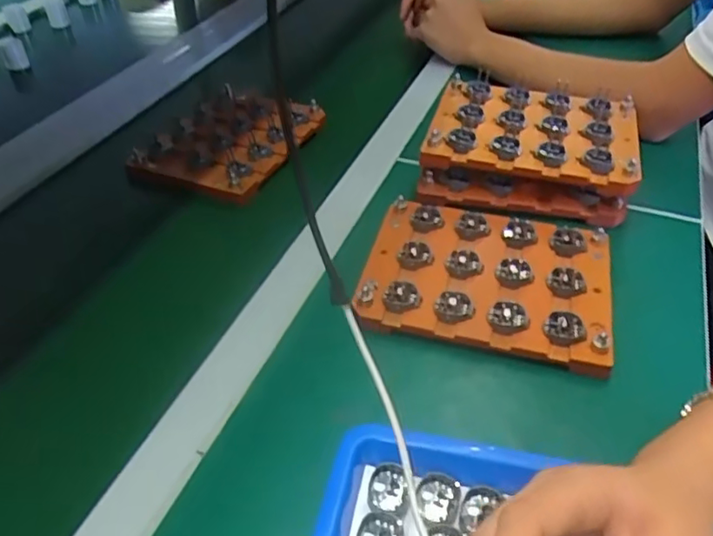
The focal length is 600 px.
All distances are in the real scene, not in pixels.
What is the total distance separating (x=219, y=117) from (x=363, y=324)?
1.166 feet

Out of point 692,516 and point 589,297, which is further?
point 589,297

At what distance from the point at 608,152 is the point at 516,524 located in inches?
15.74

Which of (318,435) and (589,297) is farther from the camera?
(589,297)

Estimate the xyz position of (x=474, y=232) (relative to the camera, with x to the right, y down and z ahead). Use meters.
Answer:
(0.101, -0.030, 0.512)

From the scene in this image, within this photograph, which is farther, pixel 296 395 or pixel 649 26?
pixel 649 26

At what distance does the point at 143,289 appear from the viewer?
0.607 metres

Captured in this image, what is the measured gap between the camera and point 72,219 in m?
0.632

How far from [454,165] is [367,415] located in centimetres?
25.7

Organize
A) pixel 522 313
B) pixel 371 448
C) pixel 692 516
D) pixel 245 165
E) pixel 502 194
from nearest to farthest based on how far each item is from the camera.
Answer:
1. pixel 692 516
2. pixel 371 448
3. pixel 522 313
4. pixel 502 194
5. pixel 245 165

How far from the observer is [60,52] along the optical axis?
1.015m

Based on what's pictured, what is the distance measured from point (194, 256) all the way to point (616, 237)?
1.320ft

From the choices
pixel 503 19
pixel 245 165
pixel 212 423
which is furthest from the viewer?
pixel 503 19

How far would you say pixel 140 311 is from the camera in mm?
616

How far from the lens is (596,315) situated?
0.449m

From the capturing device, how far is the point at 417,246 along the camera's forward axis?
0.488m

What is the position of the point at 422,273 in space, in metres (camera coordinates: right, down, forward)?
(0.052, 0.004, 0.476)

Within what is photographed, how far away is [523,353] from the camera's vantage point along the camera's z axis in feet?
1.397

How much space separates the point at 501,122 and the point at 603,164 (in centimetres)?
10.7

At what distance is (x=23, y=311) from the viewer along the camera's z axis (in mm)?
639

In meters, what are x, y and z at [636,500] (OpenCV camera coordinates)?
(0.112, 0.094, 0.241)

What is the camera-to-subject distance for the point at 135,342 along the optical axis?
62.9cm

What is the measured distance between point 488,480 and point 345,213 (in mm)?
328
